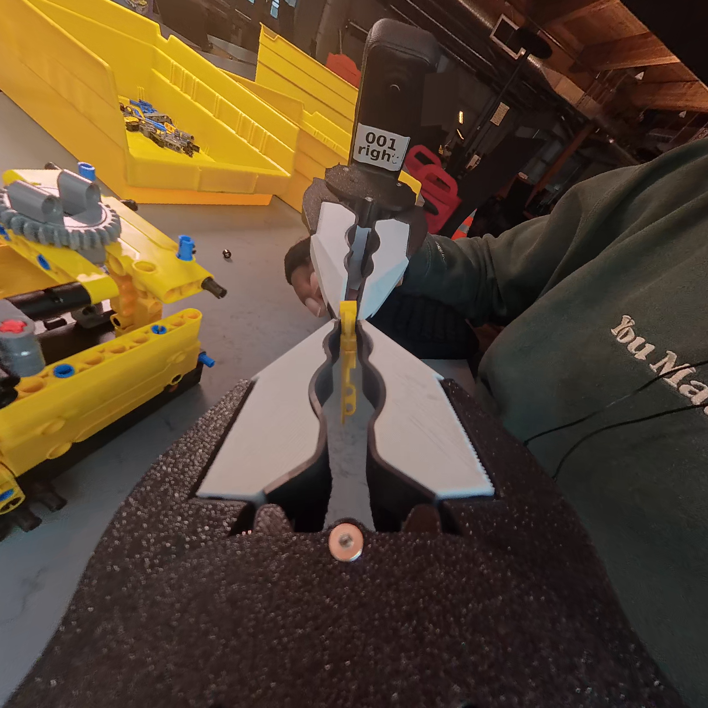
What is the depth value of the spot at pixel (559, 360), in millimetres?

~258 mm.

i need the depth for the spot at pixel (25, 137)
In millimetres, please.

~279 mm.

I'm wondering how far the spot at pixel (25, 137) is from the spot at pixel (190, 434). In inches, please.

~15.9 in.

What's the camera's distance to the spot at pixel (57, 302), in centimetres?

~8.3 cm.

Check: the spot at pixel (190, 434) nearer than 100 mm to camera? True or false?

True.

